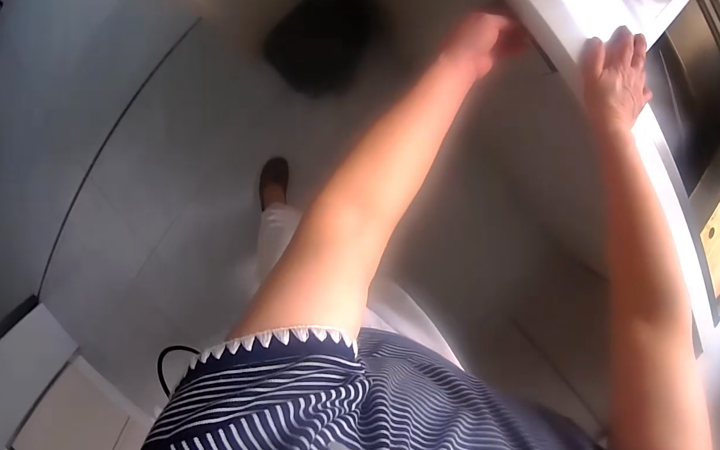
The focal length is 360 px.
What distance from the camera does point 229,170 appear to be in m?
1.14

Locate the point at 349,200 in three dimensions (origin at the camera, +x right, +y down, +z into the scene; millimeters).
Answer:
(-9, -19, 282)

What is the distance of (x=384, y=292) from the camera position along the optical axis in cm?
78.3

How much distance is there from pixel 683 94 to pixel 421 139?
69.8cm

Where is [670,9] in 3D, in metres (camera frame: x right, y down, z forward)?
(0.420, -0.301, 0.289)

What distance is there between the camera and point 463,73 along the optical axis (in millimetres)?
336

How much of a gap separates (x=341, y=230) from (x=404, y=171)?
0.284ft

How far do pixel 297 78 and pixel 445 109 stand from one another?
74.3 centimetres

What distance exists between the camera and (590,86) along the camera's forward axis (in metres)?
0.32

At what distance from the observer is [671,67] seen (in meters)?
0.49

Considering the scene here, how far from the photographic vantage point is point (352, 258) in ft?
0.83

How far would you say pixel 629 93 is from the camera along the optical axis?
0.30 m

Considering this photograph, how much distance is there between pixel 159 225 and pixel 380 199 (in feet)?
3.51

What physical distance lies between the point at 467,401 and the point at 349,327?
0.11m

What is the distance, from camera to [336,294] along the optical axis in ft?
0.74

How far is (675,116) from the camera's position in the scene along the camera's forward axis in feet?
1.72

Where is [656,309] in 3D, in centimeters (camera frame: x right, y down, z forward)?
(23.0, 7.2, 20.7)
